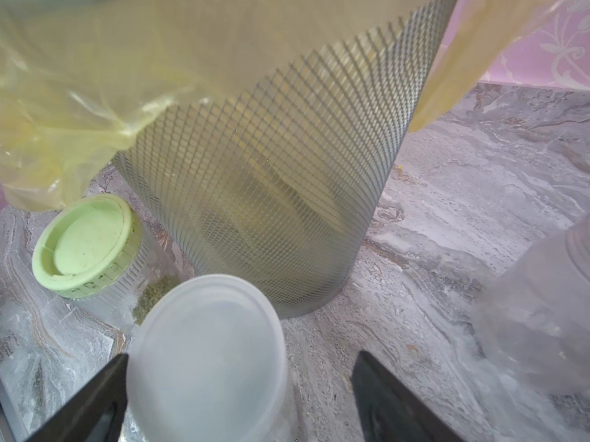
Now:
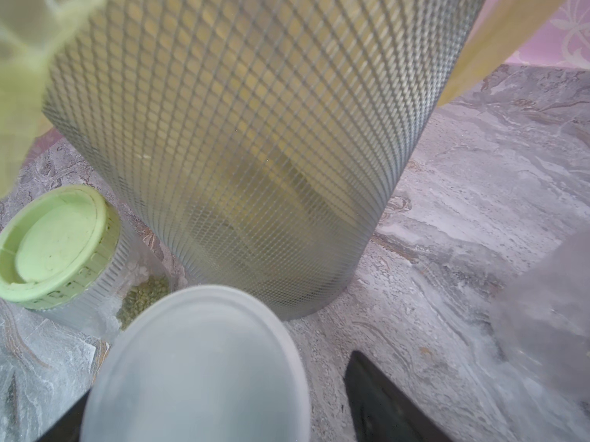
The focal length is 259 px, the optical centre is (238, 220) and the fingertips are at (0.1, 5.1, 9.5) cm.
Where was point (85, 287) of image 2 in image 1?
[113, 280]
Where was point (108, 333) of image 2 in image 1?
[126, 325]
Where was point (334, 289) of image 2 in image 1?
[330, 291]
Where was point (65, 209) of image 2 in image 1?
[95, 214]
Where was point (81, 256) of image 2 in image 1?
[111, 254]
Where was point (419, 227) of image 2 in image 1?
[410, 236]
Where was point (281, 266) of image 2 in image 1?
[280, 266]
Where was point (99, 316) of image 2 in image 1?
[119, 309]
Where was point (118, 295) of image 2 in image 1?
[135, 293]
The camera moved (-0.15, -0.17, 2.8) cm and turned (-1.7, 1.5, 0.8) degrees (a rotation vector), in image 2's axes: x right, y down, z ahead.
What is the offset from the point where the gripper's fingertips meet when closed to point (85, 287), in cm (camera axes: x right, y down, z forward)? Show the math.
Same point in image 1: (113, 280)
Lens distortion: small
Corrected for the turn = (113, 280) rotated by (1.7, -1.5, -0.8) degrees = (106, 274)
Disparity in x = 106 - 85 = 21 px
Pixels from centre = 106 - 238 = -132 px
Depth = (focal length × move right - pixels from centre × move ahead) / disparity = (259 × (-0.15) - (-132) × 2.8) / 21 = (-38.85 - (-369.6)) / 21 = 330.75 / 21 = 15.8 cm
Right of the camera ≈ -9.3 cm
Down from the camera ≈ 3.8 cm
Offset = (right, down, depth) - fingertips = (-9.3, 3.8, 15.8) - (0.1, 5.1, 9.5) = (-9.4, -1.3, 6.3) cm
Would closing now pinch that exact spot? no
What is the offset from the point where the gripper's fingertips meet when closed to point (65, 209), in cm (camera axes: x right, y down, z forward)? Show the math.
Same point in image 1: (95, 214)
Lens distortion: small
Corrected for the turn = (95, 214) rotated by (1.7, -1.5, -0.8) degrees = (86, 208)
Disparity in x = 86 - 65 = 21 px
Pixels from centre = 86 - 238 = -152 px
Depth = (focal length × move right - pixels from centre × move ahead) / disparity = (259 × (-0.15) - (-152) × 2.8) / 21 = (-38.85 - (-425.6)) / 21 = 386.75 / 21 = 18.4 cm
Right of the camera = (x - centre x) × depth / focal length = (65 - 238) × 18.4 / 259 = -12.3 cm
Down from the camera = (y - centre y) × depth / focal length = (209 - 220) × 18.4 / 259 = -0.8 cm
Offset = (right, down, depth) - fingertips = (-12.3, -0.8, 18.4) - (0.1, 5.1, 9.5) = (-12.4, -5.9, 8.9) cm
Would closing now pinch that exact spot? no
